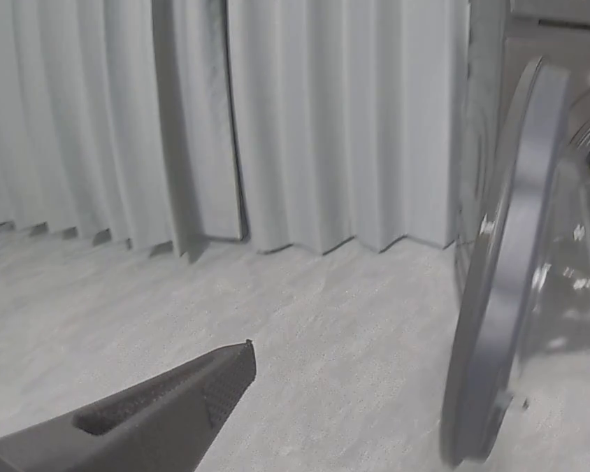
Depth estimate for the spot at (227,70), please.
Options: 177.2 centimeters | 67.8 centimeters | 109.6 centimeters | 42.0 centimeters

109.6 centimeters

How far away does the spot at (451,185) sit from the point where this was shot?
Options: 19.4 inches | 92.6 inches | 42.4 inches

42.4 inches

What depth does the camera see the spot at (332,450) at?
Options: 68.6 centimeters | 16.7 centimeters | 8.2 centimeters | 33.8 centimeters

68.6 centimeters

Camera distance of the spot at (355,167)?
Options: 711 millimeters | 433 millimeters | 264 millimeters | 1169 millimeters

1169 millimeters

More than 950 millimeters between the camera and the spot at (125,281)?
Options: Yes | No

Yes

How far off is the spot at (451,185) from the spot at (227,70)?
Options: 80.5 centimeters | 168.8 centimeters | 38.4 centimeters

80.5 centimeters

